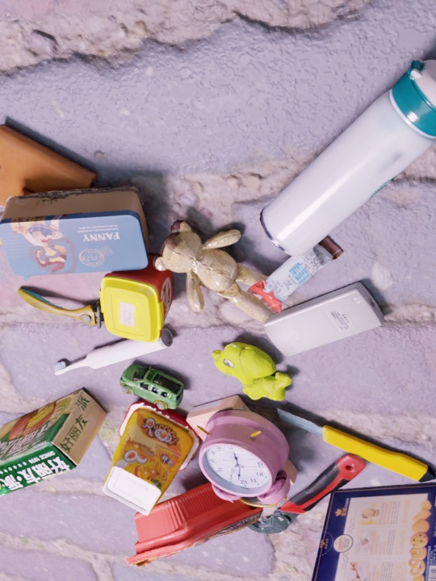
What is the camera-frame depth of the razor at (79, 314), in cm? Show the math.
Edge pixels: (20, 296), (99, 316)
Physical size across the view ≈ 11.3 cm
Apparent size = √((99 - 20)² + (316 - 296)²) = 81 px
Focal length ≈ 740 px
Depth = focal length · physical size / apparent size = 740 · 11.3 / 81 = 103.2 cm
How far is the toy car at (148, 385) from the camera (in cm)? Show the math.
Edge pixels: (123, 372), (182, 399)
Physical size across the view ≈ 9.0 cm
Apparent size = √((182 - 123)² + (399 - 372)²) = 65 px
Depth = focal length · physical size / apparent size = 740 · 9.0 / 65 = 102.5 cm
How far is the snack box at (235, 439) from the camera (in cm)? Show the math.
Edge pixels: (224, 397), (255, 496)
Physical size across the view ≈ 14.6 cm
Apparent size = √((255 - 224)² + (496 - 397)²) = 104 px
Depth = focal length · physical size / apparent size = 740 · 14.6 / 104 = 103.9 cm
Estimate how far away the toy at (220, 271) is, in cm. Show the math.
Edge pixels: (173, 223), (271, 315)
Physical size across the view ≈ 15.6 cm
Apparent size = √((271 - 173)² + (315 - 223)²) = 134 px
Depth = focal length · physical size / apparent size = 740 · 15.6 / 134 = 86.1 cm
